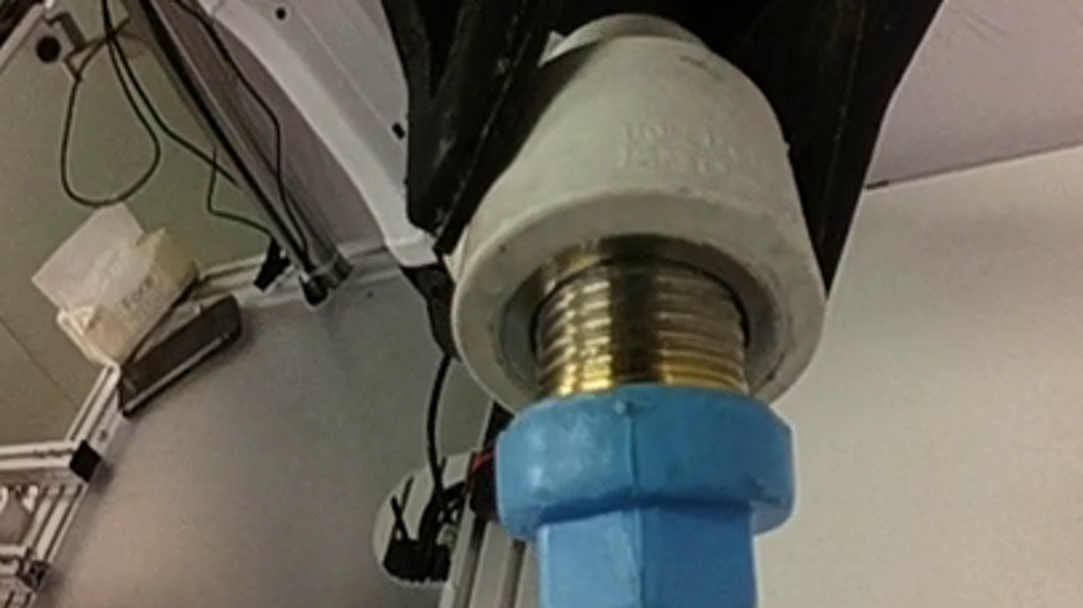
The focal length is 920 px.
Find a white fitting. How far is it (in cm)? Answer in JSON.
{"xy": [652, 145], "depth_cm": 8.7}
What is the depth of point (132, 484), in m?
0.671
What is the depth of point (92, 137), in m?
0.750
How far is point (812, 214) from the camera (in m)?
0.110
